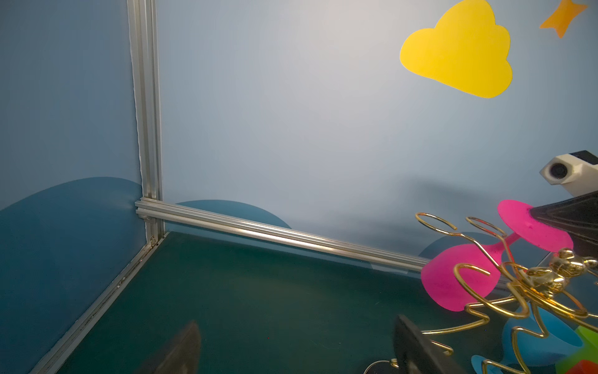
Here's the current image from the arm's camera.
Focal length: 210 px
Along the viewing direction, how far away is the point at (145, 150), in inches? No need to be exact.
Looks like 18 inches.
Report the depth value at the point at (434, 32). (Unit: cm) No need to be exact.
Roughly 40 centimeters from the viewpoint.
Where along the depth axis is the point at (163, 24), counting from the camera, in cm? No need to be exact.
It's 39 centimeters away.
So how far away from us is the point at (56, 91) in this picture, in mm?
It's about 290 millimeters away.
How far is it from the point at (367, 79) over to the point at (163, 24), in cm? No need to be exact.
Roughly 40 centimeters.
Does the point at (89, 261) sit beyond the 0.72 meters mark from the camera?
No.
